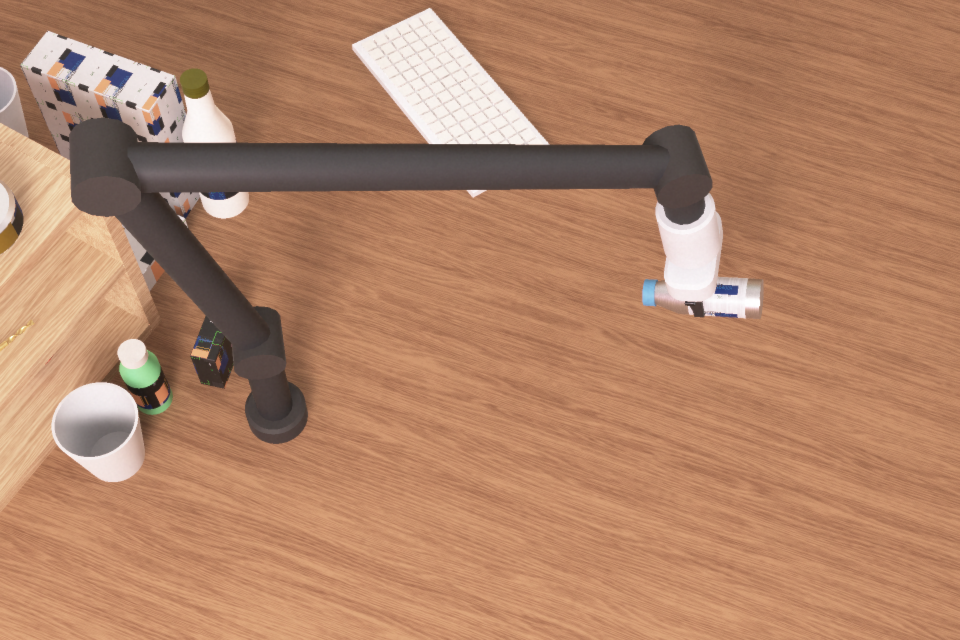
(1) Which of these two is further from the camera: the bottle seen at (720, 304), the keyboard seen at (443, 86)?
Solution: keyboard
(2) What's the camera depth reading for point (247, 261)? In m, please. Just the number.
Solution: 1.46
(3) What's the distance from my viewpoint to point (800, 286)? In m, please. Just the number.
Solution: 1.46
(4) what depth is the cup seen at (100, 430) at
In m, please. Just the number.
Solution: 1.32
(5) Where along the depth axis is point (461, 239), counting from the camera? In m, please. Just the number.
Solution: 1.48
(6) I want to know how far point (74, 64) is from the camera. In m, please. Just the number.
Solution: 1.33
(7) From where this photo was taken, how far away is point (29, 429)? In m, please. Just the number.
Solution: 1.32
